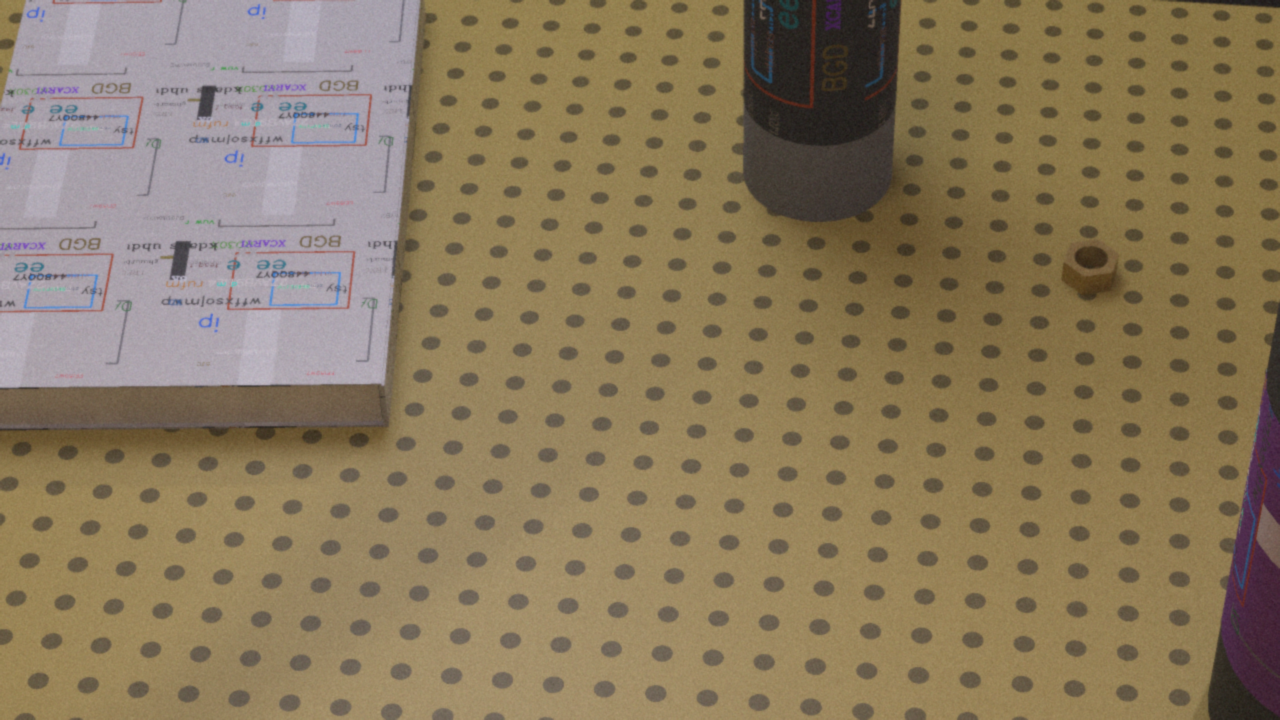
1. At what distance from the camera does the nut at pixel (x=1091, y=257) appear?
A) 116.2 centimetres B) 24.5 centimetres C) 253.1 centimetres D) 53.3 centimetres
A
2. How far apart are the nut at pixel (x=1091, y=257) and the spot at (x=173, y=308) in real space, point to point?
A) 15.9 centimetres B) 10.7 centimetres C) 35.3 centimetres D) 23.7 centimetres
C
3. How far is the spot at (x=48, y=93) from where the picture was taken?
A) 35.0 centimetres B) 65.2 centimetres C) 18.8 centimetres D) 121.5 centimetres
D
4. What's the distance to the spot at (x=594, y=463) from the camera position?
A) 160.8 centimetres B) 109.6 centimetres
B
